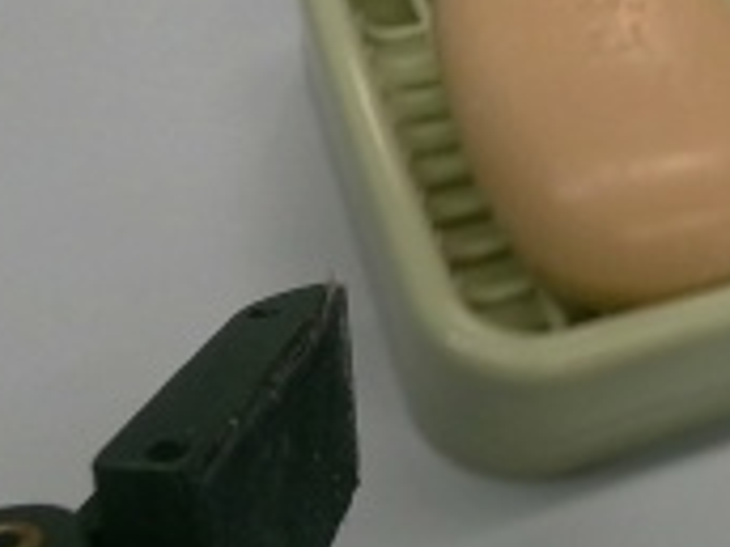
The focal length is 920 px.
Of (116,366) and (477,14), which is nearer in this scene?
(477,14)

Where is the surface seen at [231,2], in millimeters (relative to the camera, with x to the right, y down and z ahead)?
(-31, -67, 241)

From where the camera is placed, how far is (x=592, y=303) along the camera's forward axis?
14.6cm

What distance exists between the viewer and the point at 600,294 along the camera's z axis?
0.143 m

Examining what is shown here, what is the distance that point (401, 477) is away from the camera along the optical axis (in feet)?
0.528

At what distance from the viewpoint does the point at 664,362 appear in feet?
0.453

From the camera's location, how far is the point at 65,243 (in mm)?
200

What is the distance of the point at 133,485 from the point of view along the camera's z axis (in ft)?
0.232

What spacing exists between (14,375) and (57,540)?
12.0 cm

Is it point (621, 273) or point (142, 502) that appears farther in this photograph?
point (621, 273)

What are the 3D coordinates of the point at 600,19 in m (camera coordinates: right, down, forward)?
(0.040, -0.043, 0.152)

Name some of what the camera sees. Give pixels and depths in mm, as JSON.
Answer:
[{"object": "pale green soap dish", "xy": [600, 387], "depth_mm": 139}, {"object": "peach-coloured soap bar", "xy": [613, 103], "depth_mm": 144}]

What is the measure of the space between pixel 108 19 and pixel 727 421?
0.571 ft

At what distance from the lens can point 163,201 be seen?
204 millimetres

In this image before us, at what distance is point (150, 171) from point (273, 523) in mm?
141

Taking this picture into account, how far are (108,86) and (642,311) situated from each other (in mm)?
141

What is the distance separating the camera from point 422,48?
0.202 m
